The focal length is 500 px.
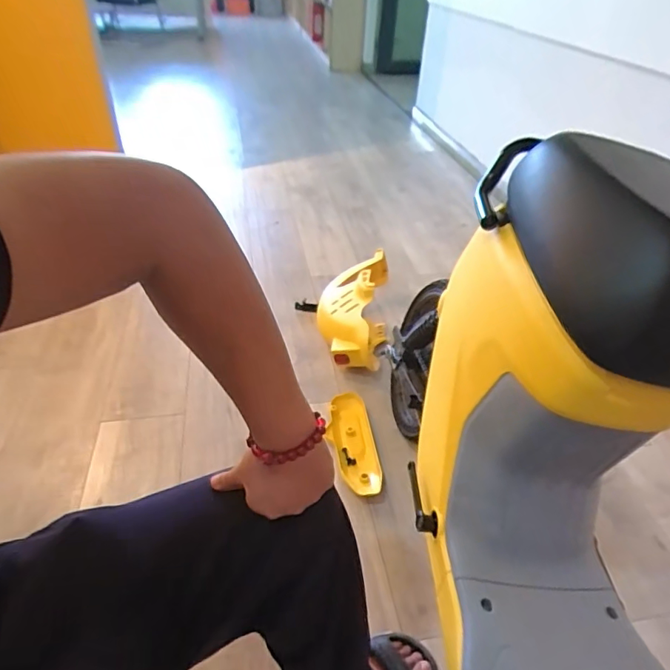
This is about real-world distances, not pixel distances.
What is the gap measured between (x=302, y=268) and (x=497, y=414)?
1.194 m

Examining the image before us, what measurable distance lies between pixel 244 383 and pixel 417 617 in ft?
2.268

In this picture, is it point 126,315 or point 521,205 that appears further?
point 126,315

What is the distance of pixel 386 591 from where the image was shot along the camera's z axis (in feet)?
3.120

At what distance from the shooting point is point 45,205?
280mm

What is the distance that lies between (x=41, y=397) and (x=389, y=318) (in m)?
0.984

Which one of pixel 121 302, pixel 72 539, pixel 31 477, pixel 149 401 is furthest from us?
pixel 121 302

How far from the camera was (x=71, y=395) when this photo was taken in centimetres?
125.4

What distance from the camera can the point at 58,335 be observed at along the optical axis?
1.415 metres

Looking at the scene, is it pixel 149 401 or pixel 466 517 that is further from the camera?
pixel 149 401

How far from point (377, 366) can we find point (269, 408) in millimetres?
904

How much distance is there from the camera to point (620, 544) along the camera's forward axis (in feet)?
3.381

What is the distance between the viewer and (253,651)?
0.829 m

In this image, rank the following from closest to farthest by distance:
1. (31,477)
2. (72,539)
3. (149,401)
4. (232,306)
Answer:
1. (232,306)
2. (72,539)
3. (31,477)
4. (149,401)

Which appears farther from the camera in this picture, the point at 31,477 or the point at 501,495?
the point at 31,477

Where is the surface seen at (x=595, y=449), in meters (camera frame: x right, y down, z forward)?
(0.330, 0.145, 0.630)

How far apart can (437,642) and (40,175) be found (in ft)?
2.994

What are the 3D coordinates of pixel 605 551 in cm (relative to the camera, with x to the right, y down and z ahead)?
(54.4, 43.6, 100.0)

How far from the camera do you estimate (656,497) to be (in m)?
1.109

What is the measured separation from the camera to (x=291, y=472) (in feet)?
1.553

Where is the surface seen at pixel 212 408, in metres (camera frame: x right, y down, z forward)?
(-0.302, 0.182, 1.237)

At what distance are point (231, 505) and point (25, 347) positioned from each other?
1.168 meters

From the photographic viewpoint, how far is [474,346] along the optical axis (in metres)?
0.702
